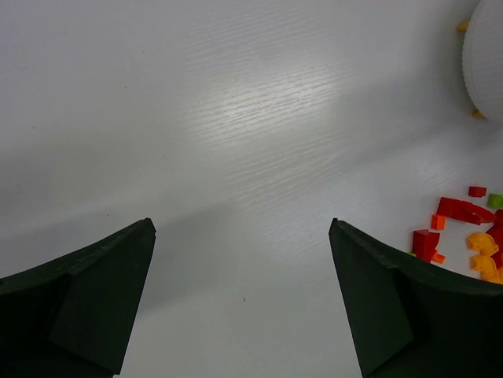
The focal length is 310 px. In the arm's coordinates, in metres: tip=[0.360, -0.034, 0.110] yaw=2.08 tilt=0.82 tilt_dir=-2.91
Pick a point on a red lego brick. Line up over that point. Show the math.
Red lego brick: at (467, 212)
Going straight down, the gripper lands at: (210, 201)
Error right in the picture ≈ 0.259 m
Error up in the picture ≈ -0.022 m
Picture right, in the arm's axes = (cos(yaw), sin(yaw)) = (cos(2.08), sin(2.08)) = (-0.487, 0.873)
Picture up, in the arm's axes = (-sin(yaw), cos(yaw)) = (-0.873, -0.487)
Move = error right × picture right + error up × picture up = 0.259 × (-0.487, 0.873) + (-0.022) × (-0.873, -0.487) = (-0.107, 0.237) m
Target = tip + move = (0.360, -0.034) + (-0.107, 0.237) = (0.253, 0.203) m
Length of the move = √((-0.107)² + 0.237²) = 0.260 m
Lined up before moving (within 0.02 m)? 0.260 ≥ 0.02, so no
